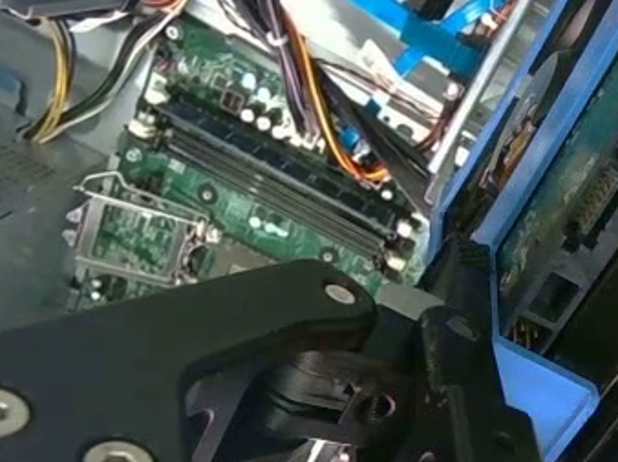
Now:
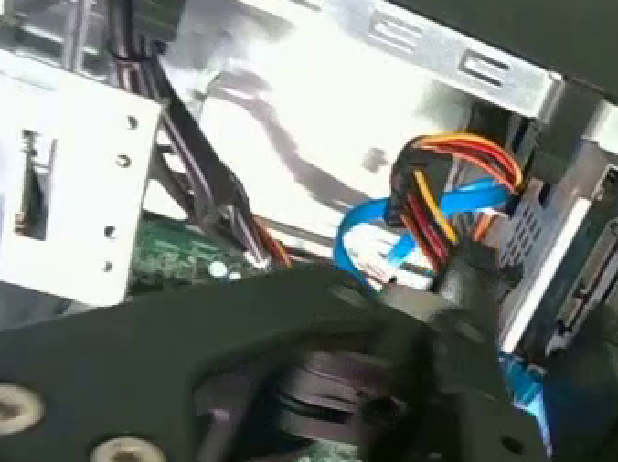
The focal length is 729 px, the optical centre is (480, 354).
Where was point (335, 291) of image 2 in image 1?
on the gripper
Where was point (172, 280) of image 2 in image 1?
[207, 89]
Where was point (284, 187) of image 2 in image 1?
[324, 21]
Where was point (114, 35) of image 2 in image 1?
out of view
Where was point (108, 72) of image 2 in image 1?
out of view
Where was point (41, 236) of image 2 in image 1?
out of view
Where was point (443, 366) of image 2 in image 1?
on the gripper
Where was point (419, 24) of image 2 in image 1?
out of view
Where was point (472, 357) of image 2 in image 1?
on the gripper
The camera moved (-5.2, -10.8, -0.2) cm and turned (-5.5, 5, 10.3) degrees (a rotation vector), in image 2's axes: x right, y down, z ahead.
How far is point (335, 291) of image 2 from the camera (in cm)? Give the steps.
In image 1: it moves with the camera, so can't triangulate
Estimated depth ≈ 11.0 cm
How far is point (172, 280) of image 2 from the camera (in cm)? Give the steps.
In image 1: (207, 89)
Lens distortion: small
Corrected for the turn = (207, 89) rotated by (5.5, -5, -10.3) degrees = (66, 58)
Shift in y = 58 - 280 = -222 px
Pixels from centre = 58 - 354 = -296 px
Depth = (focal length × move down - pixels from centre × move ahead) / shift = (729 × (-10.8) - (-296) × (-0.2)) / (-222) = (-7873.2 - 59.2) / (-222) = -7932.4 / (-222) = 35.7 cm
